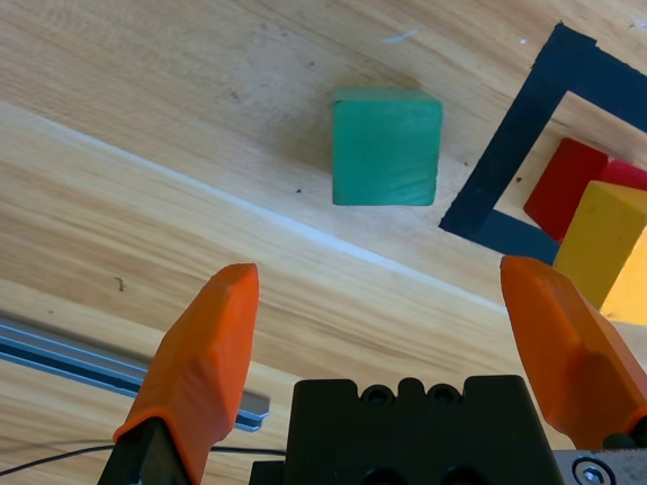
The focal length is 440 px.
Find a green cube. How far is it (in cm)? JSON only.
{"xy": [385, 129], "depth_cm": 16.2}
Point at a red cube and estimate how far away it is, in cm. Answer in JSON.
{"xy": [575, 164], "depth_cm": 19.2}
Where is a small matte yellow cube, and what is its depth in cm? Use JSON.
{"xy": [636, 253], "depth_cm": 14.5}
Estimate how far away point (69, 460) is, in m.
0.286
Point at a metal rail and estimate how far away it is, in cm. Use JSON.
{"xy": [33, 347], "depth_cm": 23.1}
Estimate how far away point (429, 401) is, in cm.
7.5
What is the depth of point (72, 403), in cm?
26.5
